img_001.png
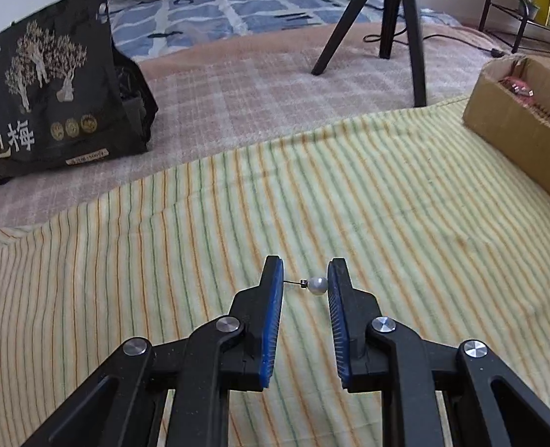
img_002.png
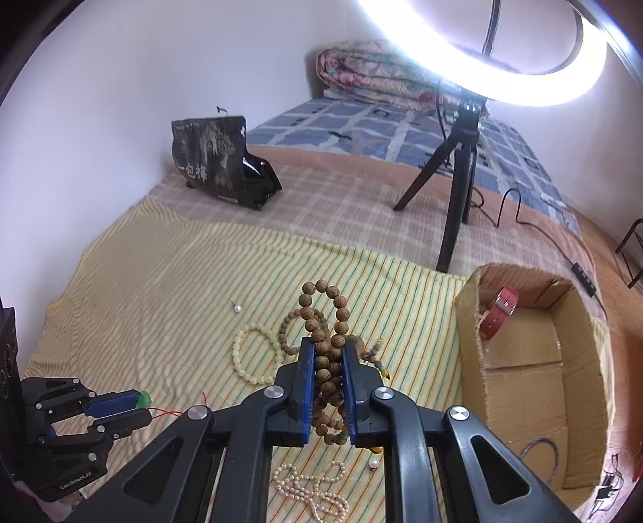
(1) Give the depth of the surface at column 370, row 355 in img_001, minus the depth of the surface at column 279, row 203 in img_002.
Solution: -30.1 cm
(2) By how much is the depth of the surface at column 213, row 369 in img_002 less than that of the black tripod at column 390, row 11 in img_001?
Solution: 5.2 cm
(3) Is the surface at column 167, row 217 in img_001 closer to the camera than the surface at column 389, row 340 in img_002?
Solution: yes
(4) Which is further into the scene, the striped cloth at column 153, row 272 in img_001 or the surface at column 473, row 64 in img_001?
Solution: the surface at column 473, row 64 in img_001
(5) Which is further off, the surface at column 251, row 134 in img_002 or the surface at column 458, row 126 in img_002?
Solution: the surface at column 251, row 134 in img_002
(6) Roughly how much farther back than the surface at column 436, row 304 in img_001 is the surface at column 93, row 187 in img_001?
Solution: 6.9 cm
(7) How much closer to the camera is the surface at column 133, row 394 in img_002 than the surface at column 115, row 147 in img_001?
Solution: 8.6 cm
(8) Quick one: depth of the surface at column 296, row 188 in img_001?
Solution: 21.2 cm
